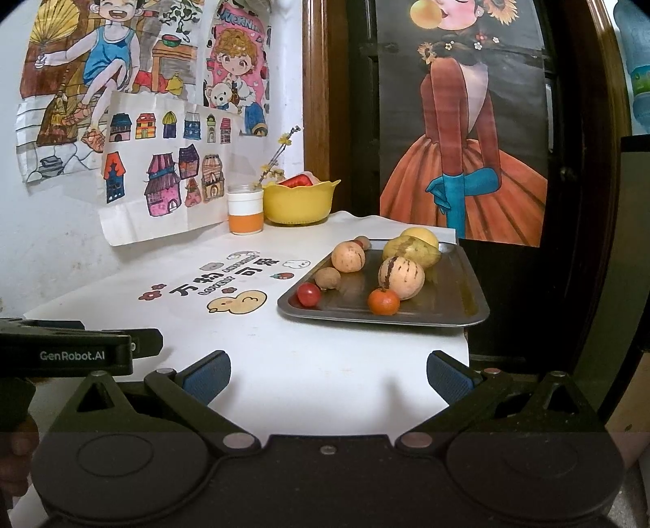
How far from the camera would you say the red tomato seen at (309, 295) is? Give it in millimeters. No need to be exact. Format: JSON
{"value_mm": 310}
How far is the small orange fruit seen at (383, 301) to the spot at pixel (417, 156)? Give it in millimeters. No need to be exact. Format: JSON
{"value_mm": 823}
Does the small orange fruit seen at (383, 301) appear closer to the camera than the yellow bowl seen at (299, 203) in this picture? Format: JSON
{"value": true}
